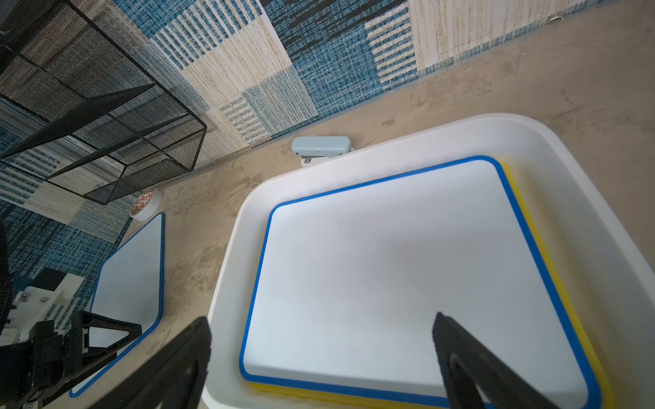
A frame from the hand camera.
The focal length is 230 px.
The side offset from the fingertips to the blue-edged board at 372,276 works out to 2.0 inches right.
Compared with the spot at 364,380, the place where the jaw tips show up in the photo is higher.
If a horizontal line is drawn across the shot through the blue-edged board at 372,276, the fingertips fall below it.
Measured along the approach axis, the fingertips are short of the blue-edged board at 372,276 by 5.1 inches.
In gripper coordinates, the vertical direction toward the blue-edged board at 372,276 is down.
